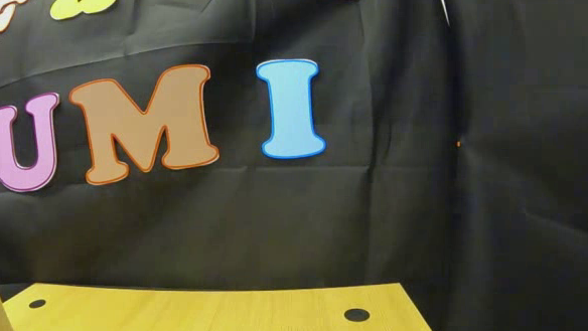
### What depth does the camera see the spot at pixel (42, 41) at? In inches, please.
around 30 inches

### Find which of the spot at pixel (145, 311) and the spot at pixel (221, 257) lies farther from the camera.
the spot at pixel (221, 257)

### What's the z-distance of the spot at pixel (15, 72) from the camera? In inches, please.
around 29 inches

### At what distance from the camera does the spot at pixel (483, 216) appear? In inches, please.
around 32 inches

